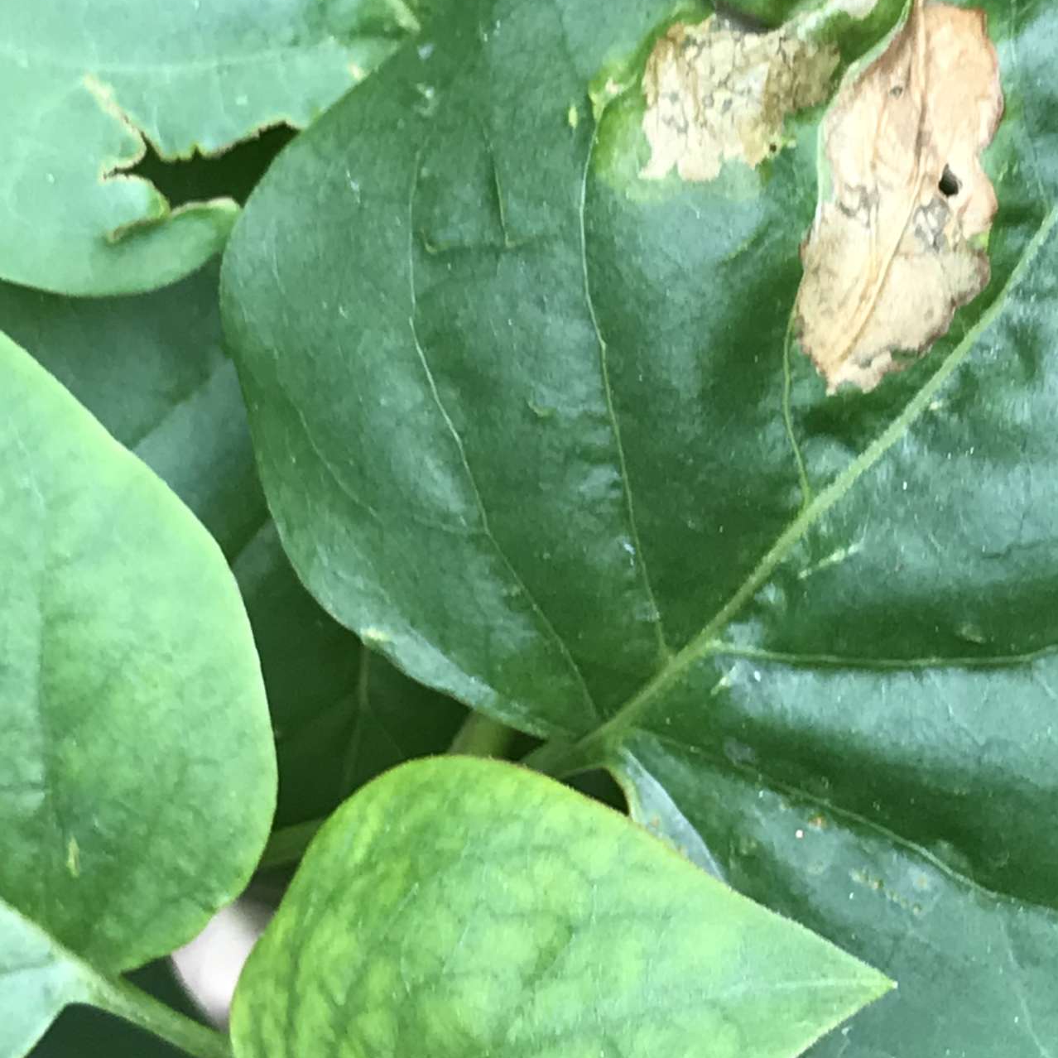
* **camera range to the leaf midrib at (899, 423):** 119 millimetres.
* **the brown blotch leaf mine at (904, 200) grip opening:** 8 millimetres.
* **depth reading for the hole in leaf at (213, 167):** 141 millimetres.
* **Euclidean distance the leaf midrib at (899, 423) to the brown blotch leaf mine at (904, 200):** 11 millimetres.
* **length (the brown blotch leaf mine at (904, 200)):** 19 millimetres.
